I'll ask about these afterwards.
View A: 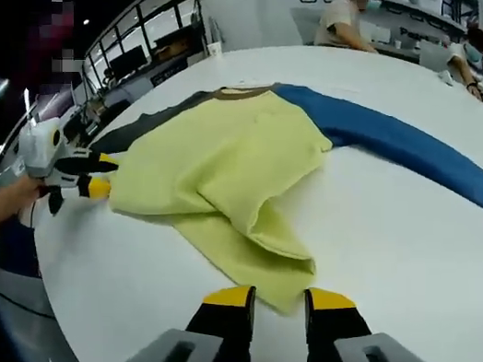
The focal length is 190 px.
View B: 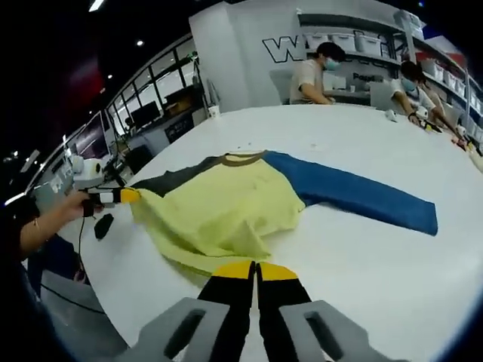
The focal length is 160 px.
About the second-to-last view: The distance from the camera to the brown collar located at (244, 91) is 0.368 meters.
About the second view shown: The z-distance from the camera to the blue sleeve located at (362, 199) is 0.236 meters.
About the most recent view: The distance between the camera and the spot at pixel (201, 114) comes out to 2.360 meters.
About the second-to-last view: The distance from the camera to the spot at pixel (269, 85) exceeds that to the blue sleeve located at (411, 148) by 0.215 meters.
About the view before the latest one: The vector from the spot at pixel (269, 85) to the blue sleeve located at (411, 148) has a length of 0.307 meters.
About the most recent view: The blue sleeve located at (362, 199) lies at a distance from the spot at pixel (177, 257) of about 0.337 meters.
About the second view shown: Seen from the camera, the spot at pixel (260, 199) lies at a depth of 0.298 meters.
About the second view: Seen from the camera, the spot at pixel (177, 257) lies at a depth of 0.230 meters.
